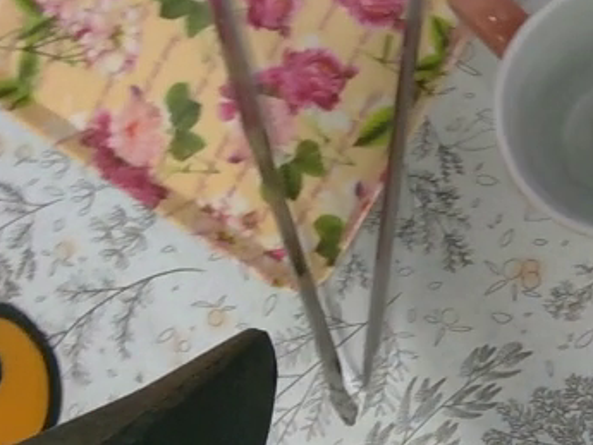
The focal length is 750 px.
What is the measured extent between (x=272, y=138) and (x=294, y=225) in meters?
0.046

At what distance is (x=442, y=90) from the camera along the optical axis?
33.4cm

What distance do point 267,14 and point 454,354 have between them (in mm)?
181

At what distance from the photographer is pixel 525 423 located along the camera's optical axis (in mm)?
322

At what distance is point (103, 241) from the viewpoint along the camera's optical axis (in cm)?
40.1

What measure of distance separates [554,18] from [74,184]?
267 mm

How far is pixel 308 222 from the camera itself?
35.7cm

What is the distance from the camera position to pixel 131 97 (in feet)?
1.278

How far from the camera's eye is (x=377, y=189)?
342mm

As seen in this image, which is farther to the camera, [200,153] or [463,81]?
[200,153]

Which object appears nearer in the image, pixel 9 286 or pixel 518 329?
pixel 518 329

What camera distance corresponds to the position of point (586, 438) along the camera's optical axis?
1.022 ft

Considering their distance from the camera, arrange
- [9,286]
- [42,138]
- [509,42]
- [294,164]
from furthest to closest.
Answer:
[9,286]
[42,138]
[294,164]
[509,42]

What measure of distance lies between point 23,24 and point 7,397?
190mm

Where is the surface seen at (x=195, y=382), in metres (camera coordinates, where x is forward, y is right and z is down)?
(0.116, -0.014, 0.024)

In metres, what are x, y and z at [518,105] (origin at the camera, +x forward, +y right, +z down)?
(0.236, 0.072, -0.039)

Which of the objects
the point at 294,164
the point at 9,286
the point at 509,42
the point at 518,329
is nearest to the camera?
the point at 509,42

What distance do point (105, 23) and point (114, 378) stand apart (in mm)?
176

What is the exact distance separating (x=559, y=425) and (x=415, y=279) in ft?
0.308

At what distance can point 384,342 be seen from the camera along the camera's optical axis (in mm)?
347

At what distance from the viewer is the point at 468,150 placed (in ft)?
1.086

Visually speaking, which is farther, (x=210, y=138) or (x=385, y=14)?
(x=210, y=138)

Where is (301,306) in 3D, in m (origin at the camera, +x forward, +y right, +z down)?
(0.361, 0.004, 0.040)
